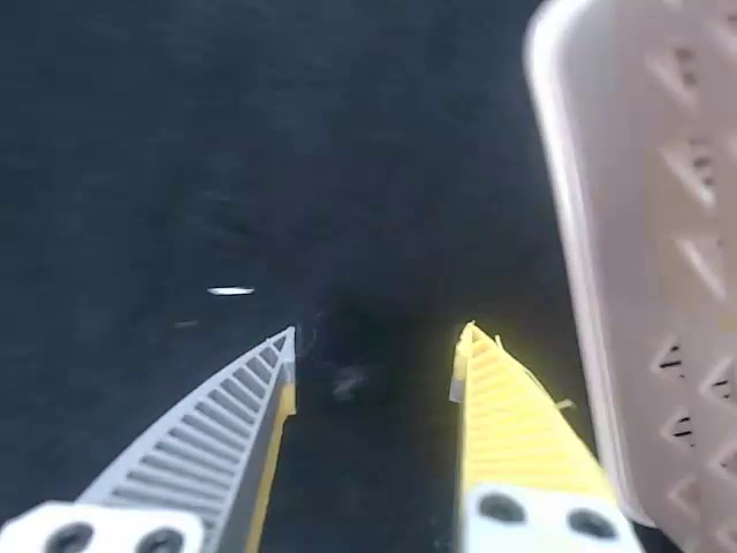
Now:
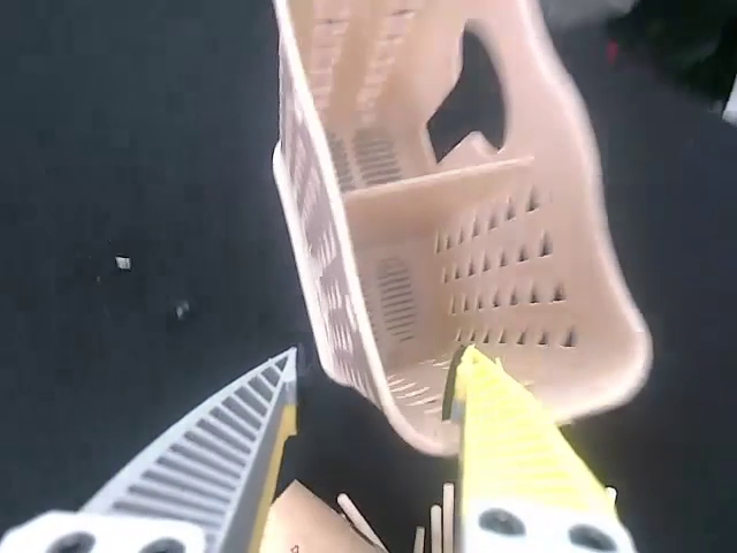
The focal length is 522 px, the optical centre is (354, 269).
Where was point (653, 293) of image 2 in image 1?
out of view
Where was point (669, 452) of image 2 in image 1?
out of view
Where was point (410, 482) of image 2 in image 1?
out of view
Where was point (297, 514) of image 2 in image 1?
out of view
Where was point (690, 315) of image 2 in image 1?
out of view
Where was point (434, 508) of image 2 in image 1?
out of view
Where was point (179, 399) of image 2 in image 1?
out of view
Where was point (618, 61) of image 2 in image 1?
out of view
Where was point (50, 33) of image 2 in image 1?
out of view
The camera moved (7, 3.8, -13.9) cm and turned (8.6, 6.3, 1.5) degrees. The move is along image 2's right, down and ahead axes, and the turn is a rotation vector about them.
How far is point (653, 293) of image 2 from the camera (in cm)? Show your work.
Same point in image 1: out of view, so can't triangulate
Depth by eye ≈ 30.4 cm
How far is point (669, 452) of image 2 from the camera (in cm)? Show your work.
Same point in image 1: out of view, so can't triangulate
Depth by eye ≈ 30.2 cm
